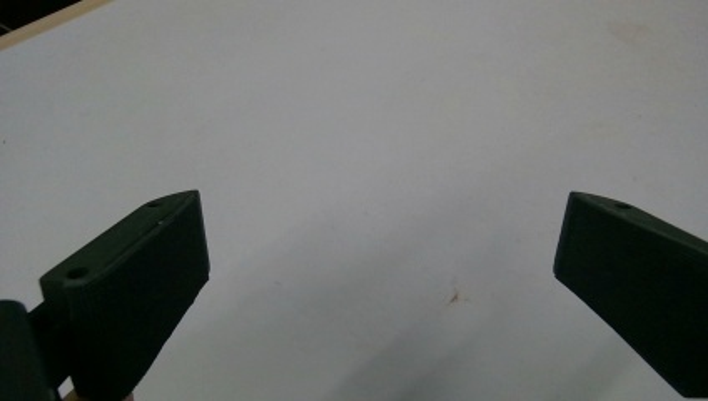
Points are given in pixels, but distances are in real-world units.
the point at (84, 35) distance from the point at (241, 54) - 147 mm.
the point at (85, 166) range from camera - 227 mm.
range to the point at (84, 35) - 295 mm.
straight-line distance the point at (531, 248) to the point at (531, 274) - 13 mm.
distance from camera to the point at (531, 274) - 156 mm.
